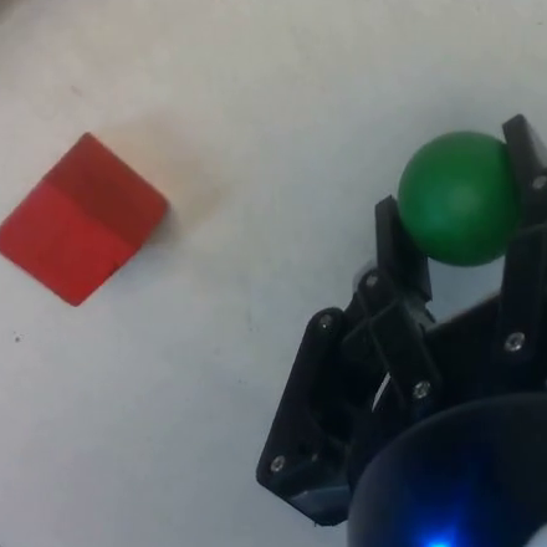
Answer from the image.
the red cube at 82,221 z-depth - 12.9 in
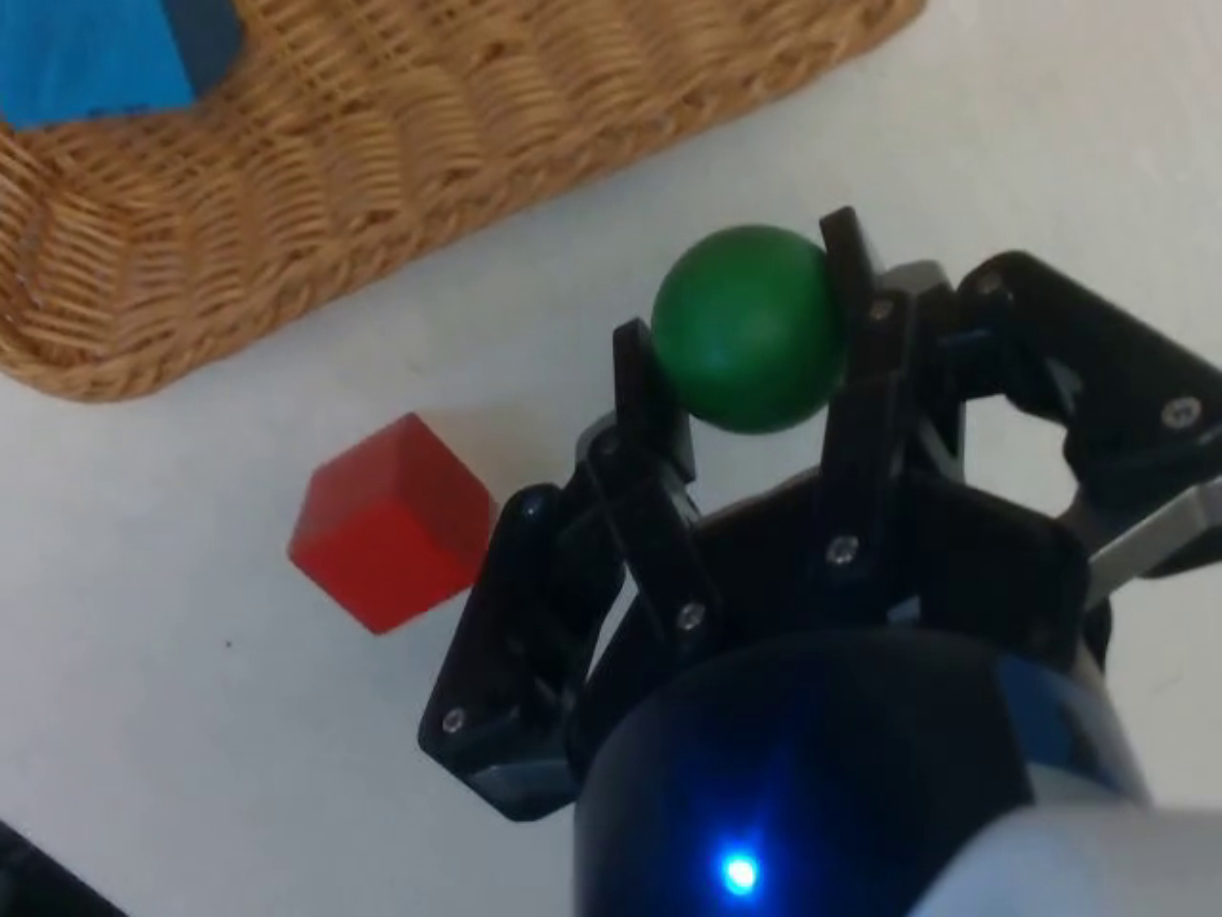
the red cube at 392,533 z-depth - 15.5 in
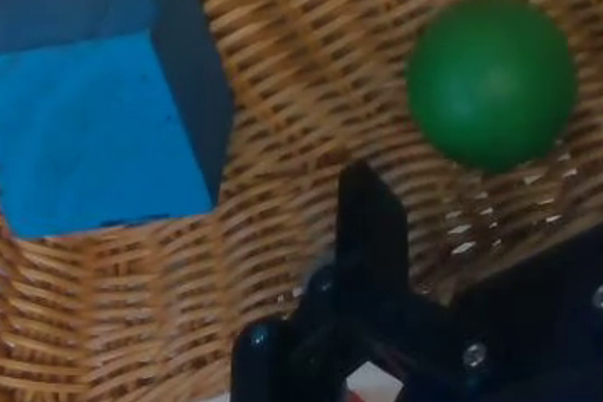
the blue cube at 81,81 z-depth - 8.7 in
